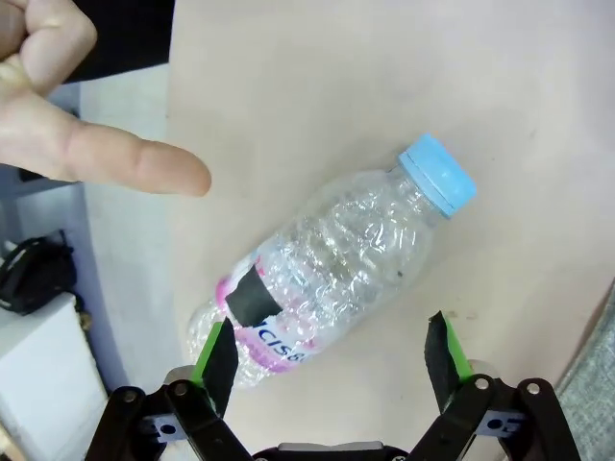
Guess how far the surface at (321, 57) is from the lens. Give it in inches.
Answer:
Around 5.7 inches
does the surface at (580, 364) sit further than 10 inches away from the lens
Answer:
Nope
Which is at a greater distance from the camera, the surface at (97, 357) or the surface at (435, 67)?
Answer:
The surface at (97, 357)
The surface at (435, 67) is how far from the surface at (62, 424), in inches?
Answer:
Around 91.0 inches
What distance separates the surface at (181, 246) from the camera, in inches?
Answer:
Around 7.9 inches
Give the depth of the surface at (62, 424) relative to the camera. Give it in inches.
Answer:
Around 56.8 inches
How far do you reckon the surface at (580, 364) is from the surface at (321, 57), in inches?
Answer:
Around 9.2 inches
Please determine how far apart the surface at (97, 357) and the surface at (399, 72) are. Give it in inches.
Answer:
Around 90.3 inches
